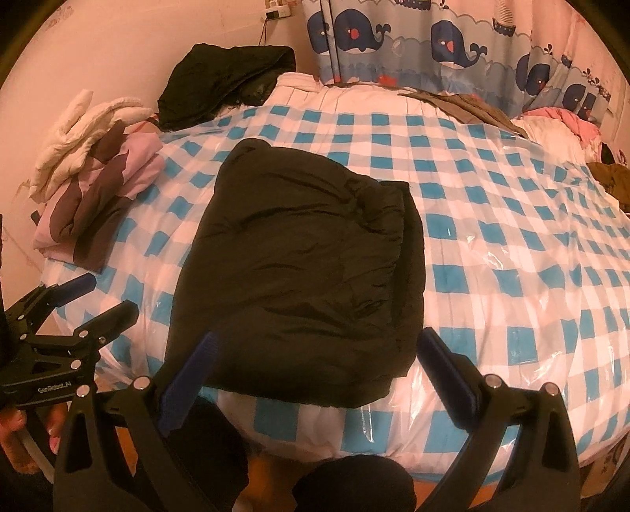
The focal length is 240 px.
### Tell which is farther away: point (295, 283) or point (514, 240).
point (514, 240)

### What's the range from the camera to point (426, 398) (mm)? Digits only.
236

### How much farther than point (345, 237) is point (233, 82) from the camera (mm)? Digits only.
402

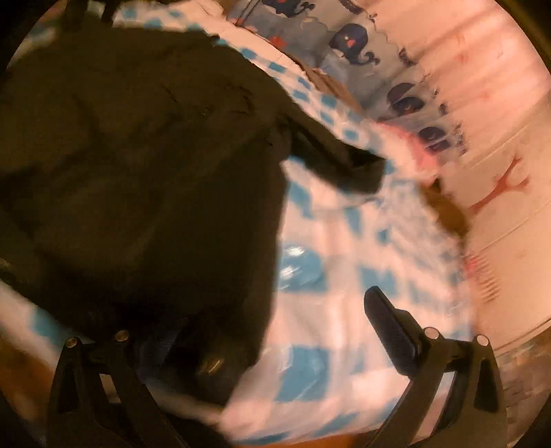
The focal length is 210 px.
### Tell which is farther away: point (281, 70) or point (348, 69).
point (348, 69)

### What's the range from the camera to point (332, 196) (mm)? Digits only.
307

### How much farther than point (448, 144) is point (452, 183) from the camera (mm)? Digits only.
151

